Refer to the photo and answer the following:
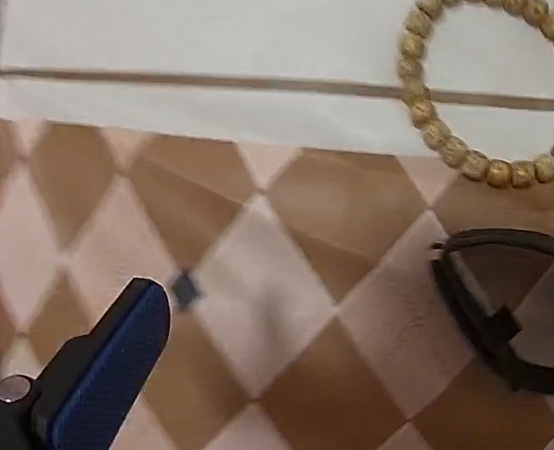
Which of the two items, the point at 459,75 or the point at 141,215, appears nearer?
the point at 459,75

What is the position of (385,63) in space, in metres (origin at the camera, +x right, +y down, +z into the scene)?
(0.039, -0.058, 0.172)

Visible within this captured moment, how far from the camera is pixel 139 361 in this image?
0.107 metres

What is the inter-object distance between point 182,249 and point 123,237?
0.090ft

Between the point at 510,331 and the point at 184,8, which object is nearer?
the point at 510,331

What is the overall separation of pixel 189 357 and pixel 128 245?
0.051 metres

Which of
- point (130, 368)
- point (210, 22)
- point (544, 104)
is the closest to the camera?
point (130, 368)

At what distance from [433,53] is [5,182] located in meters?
0.202

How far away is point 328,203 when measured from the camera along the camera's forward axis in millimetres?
180

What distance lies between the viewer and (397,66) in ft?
0.560

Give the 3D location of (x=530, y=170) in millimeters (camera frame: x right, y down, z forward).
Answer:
(87, -17, 157)

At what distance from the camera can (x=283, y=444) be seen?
0.190 m

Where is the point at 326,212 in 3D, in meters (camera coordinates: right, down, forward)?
(0.018, -0.005, 0.180)

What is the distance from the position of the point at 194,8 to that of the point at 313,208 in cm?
9.5

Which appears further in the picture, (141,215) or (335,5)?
(141,215)

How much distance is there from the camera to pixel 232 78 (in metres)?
0.187

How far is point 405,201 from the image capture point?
173 millimetres

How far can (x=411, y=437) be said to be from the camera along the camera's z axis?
0.581 ft

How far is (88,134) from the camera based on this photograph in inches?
8.06

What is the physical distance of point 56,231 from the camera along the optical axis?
212 mm

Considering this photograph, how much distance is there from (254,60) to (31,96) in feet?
0.372

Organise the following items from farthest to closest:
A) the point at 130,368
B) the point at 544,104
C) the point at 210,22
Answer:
the point at 210,22, the point at 544,104, the point at 130,368

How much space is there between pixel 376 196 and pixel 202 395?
4.21 inches
